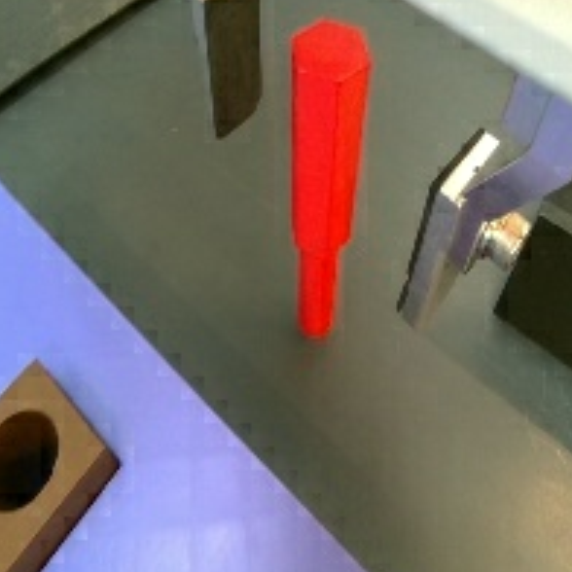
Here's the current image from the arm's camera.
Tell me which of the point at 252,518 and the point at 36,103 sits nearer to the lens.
The point at 252,518
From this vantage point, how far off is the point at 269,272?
8.4 inches
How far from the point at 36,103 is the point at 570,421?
11.9 inches
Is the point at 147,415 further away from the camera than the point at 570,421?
No
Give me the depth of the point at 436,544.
6.3 inches
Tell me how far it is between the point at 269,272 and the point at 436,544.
4.3 inches
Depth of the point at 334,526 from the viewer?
6.4 inches
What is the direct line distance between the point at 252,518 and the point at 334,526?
2.4 inches
